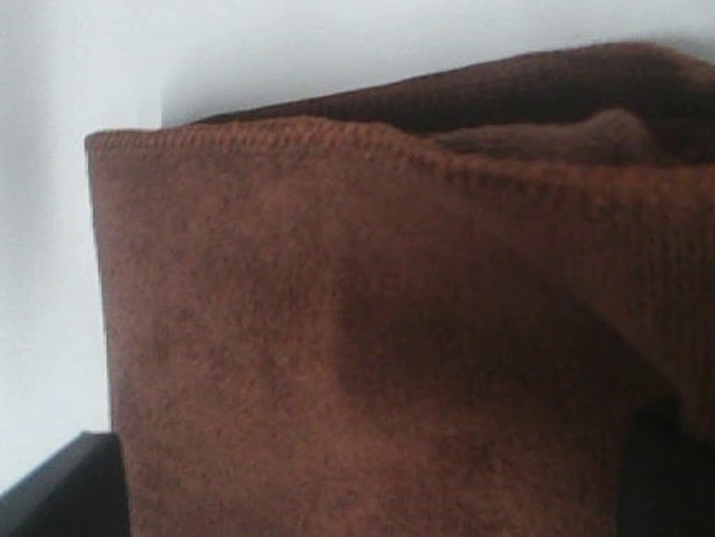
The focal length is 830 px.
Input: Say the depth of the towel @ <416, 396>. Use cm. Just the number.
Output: 14.0
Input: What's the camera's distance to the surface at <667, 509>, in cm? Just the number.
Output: 10.3
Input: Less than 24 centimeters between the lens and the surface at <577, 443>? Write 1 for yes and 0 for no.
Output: 1
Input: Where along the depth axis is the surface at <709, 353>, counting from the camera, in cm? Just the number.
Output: 10.3
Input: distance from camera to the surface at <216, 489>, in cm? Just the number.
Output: 17.1
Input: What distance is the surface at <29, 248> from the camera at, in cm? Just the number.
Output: 27.0
